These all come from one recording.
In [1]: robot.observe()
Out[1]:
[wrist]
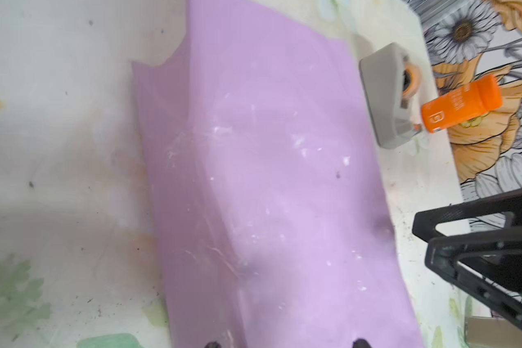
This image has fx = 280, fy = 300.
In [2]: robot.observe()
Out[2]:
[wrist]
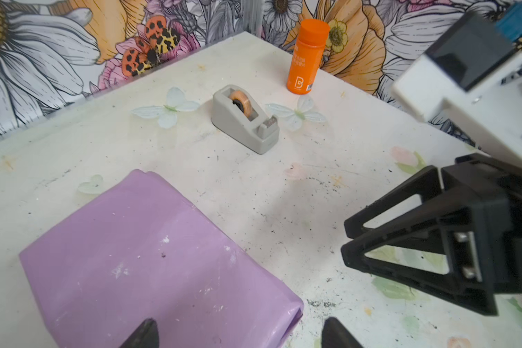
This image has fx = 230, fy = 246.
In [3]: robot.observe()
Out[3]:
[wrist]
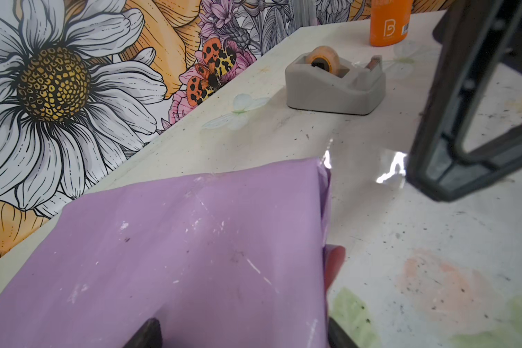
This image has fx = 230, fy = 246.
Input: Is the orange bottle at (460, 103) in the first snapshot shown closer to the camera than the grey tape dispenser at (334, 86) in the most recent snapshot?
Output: No.
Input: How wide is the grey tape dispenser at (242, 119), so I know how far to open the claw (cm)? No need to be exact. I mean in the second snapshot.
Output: Roughly 7 cm.
